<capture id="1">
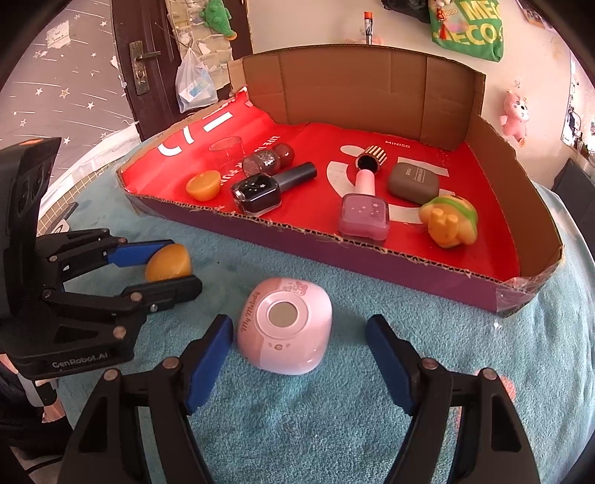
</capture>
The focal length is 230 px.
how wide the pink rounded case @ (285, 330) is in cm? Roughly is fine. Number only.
4

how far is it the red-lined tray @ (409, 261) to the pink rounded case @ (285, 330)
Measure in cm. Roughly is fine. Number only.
6

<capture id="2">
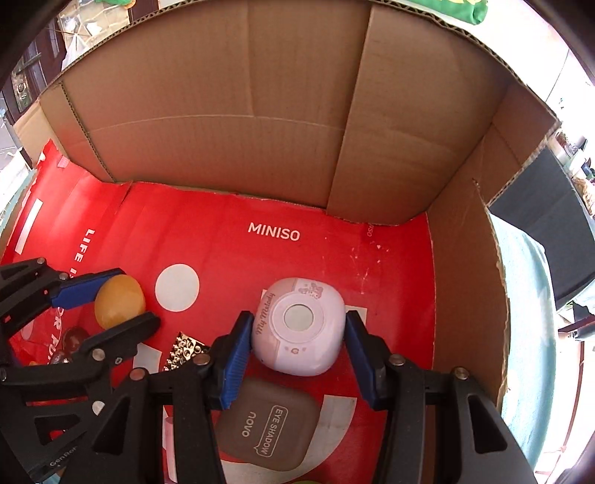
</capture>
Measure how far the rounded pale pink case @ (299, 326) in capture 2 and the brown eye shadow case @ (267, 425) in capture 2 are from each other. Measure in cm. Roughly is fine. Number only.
5

